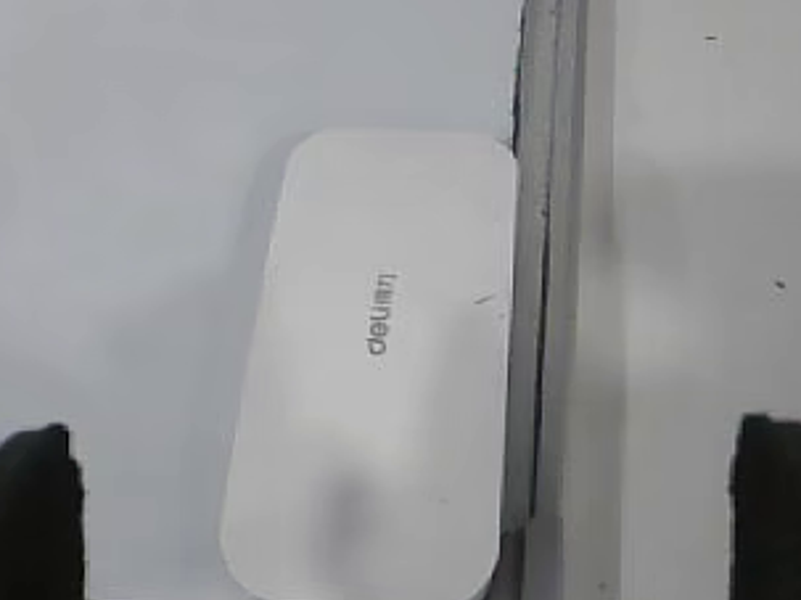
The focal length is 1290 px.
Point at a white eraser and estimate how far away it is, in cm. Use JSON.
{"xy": [374, 366], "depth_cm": 31.0}
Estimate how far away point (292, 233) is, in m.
0.337
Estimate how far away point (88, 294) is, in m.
0.360
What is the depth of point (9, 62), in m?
0.409
